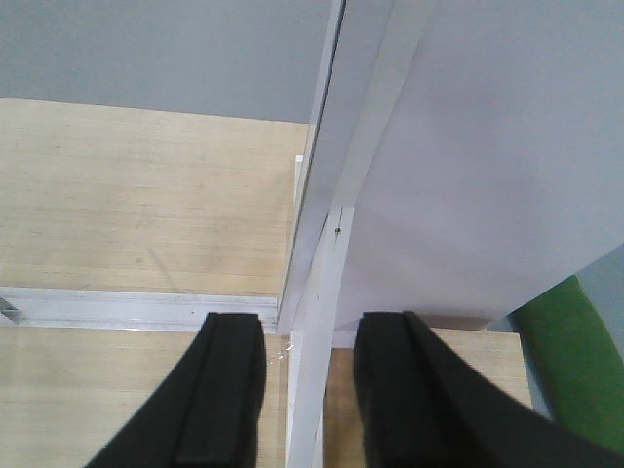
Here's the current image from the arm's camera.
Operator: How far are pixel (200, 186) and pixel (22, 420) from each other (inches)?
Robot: approximately 23.1 inches
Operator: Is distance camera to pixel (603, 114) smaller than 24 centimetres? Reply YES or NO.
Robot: NO
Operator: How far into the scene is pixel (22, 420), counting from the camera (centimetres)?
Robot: approximately 89.1 centimetres
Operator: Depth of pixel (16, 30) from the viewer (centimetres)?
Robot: approximately 111.9 centimetres
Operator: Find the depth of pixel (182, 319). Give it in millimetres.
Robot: approximately 996 millimetres
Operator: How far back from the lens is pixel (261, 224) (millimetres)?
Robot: approximately 1137 millimetres
